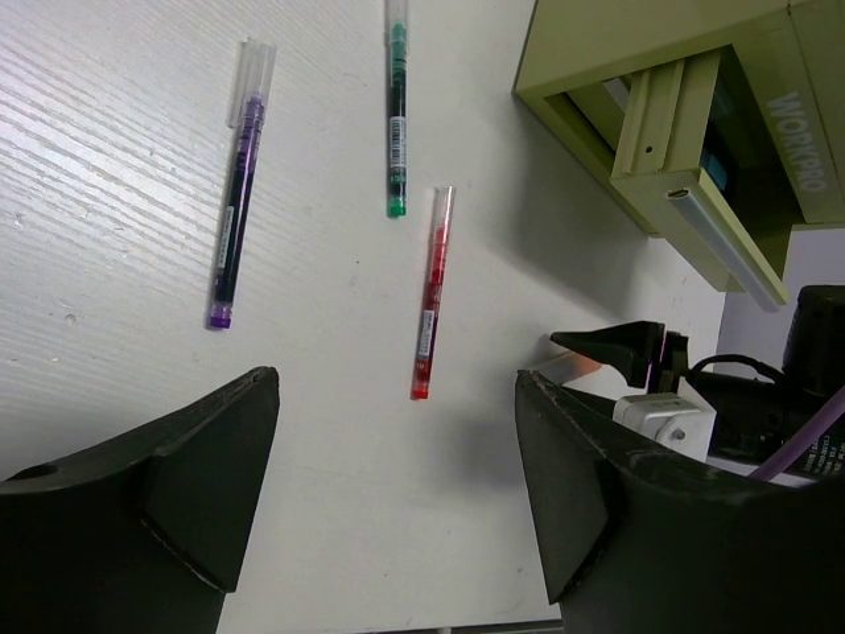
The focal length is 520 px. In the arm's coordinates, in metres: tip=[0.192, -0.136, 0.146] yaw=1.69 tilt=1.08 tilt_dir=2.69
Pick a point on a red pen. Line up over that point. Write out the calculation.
Red pen: pixel (427, 297)
Where the gripper would land: (198, 346)
Gap right in the picture ≈ 0.149 m
Gap up in the picture ≈ 0.022 m
Picture right, in the arm's axes = (cos(yaw), sin(yaw)) = (cos(1.69), sin(1.69)) = (-0.119, 0.993)
Picture up, in the arm's axes = (-sin(yaw), cos(yaw)) = (-0.993, -0.119)
Move = gap right × picture right + gap up × picture up = 0.149 × (-0.119, 0.993) + 0.022 × (-0.993, -0.119) = (-0.040, 0.145) m
Target = tip + move = (0.192, -0.136) + (-0.040, 0.145) = (0.152, 0.009) m
Distance to move = √((-0.040)² + 0.145²) = 0.150 m
Lined up before moving (within 0.02 m)? 0.150 ≥ 0.02, so no
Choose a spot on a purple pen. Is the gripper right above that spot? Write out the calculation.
Purple pen: pixel (235, 198)
Where the gripper would land: (198, 346)
Gap right in the picture ≈ 0.015 m
Gap up in the picture ≈ 0.070 m
Picture right, in the arm's axes = (cos(yaw), sin(yaw)) = (cos(1.69), sin(1.69)) = (-0.119, 0.993)
Picture up, in the arm's axes = (-sin(yaw), cos(yaw)) = (-0.993, -0.119)
Move = gap right × picture right + gap up × picture up = 0.015 × (-0.119, 0.993) + 0.070 × (-0.993, -0.119) = (-0.071, 0.007) m
Target = tip + move = (0.192, -0.136) + (-0.071, 0.007) = (0.121, -0.129) m
Distance to move = √((-0.071)² + 0.007²) = 0.071 m
Lined up (within 0.02 m)? 0.071 ≥ 0.02, so no
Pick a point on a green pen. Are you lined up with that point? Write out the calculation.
Green pen: pixel (395, 114)
Where the gripper would land: (198, 346)
Gap right in the picture ≈ 0.115 m
Gap up in the picture ≈ 0.132 m
Picture right, in the arm's axes = (cos(yaw), sin(yaw)) = (cos(1.69), sin(1.69)) = (-0.119, 0.993)
Picture up, in the arm's axes = (-sin(yaw), cos(yaw)) = (-0.993, -0.119)
Move = gap right × picture right + gap up × picture up = 0.115 × (-0.119, 0.993) + 0.132 × (-0.993, -0.119) = (-0.145, 0.098) m
Target = tip + move = (0.192, -0.136) + (-0.145, 0.098) = (0.047, -0.038) m
Distance to move = √((-0.145)² + 0.098²) = 0.175 m
Lined up (within 0.02 m)? 0.175 ≥ 0.02, so no
